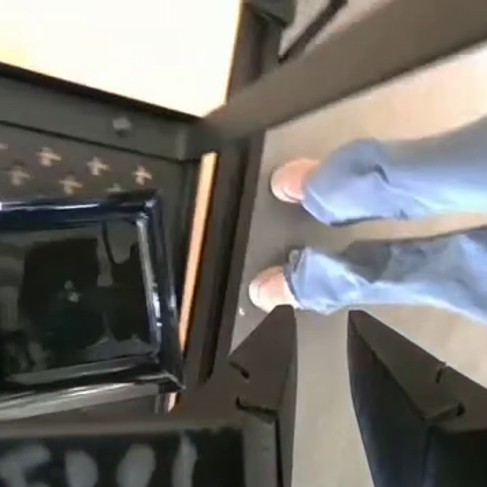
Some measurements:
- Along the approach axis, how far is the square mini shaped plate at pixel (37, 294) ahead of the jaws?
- 0.038 meters.
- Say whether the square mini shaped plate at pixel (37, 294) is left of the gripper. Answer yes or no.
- Yes.
